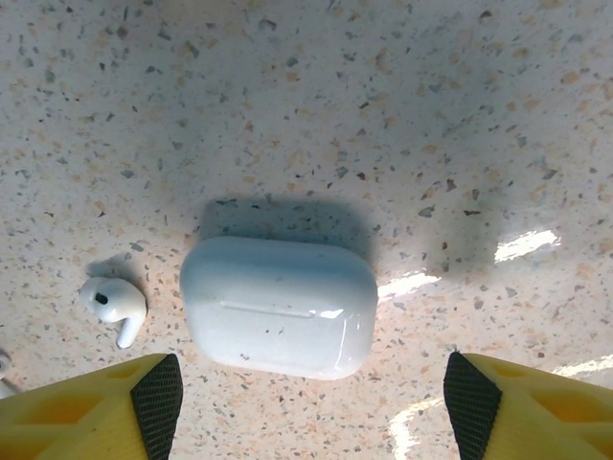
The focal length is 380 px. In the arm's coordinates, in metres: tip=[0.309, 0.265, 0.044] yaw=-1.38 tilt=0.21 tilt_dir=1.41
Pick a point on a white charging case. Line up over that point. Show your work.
White charging case: at (279, 307)
Going straight down, the gripper lands at: (323, 337)
Error right in the picture ~ -0.013 m
Error up in the picture ~ 0.009 m
Picture right, in the arm's axes = (cos(yaw), sin(yaw)) = (cos(-1.38), sin(-1.38)) = (0.190, -0.982)
Picture up, in the arm's axes = (-sin(yaw), cos(yaw)) = (0.982, 0.190)
Move = error right * picture right + error up * picture up = -0.013 * (0.190, -0.982) + 0.009 * (0.982, 0.190) = (0.006, 0.014) m
Goal = tip + move = (0.309, 0.265) + (0.006, 0.014) = (0.315, 0.279) m
Distance to move = sqrt(0.006**2 + 0.014**2) = 0.015 m
Lined up to begin with (within 0.02 m)? 0.015 < 0.02, so yes
